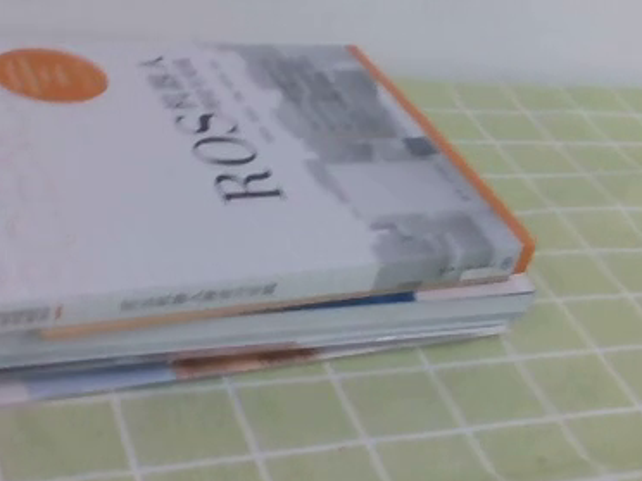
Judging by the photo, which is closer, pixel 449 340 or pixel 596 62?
pixel 449 340

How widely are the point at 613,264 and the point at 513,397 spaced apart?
0.148 metres

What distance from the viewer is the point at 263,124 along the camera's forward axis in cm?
49.1

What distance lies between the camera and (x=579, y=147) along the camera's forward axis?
2.273ft

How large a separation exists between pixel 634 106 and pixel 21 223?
0.519m

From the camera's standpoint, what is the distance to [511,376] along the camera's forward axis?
1.562 ft

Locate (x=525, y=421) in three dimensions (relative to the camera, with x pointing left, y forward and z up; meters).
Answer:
(-0.089, 0.452, -0.079)

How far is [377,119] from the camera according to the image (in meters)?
0.521

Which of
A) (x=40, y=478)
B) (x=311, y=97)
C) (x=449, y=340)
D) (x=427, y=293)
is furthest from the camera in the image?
(x=311, y=97)

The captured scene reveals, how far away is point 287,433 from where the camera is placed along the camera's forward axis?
1.357ft

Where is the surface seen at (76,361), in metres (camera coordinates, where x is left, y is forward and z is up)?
(0.092, 0.395, -0.046)

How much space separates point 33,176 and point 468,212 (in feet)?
0.612

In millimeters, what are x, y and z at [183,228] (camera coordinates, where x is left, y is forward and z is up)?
(53, 408, 5)

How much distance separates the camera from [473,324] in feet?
1.550

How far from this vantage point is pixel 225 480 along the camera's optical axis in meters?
0.386

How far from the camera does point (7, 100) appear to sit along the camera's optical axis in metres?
0.455

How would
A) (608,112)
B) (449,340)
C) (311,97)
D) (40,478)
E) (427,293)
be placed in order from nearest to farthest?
1. (40,478)
2. (427,293)
3. (449,340)
4. (311,97)
5. (608,112)

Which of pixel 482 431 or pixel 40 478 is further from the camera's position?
pixel 482 431

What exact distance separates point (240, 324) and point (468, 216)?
11.9 cm

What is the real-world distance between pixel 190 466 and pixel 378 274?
10.9 centimetres

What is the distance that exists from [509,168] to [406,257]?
238 millimetres

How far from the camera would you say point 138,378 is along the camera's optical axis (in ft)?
1.356

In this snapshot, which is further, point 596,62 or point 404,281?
point 596,62
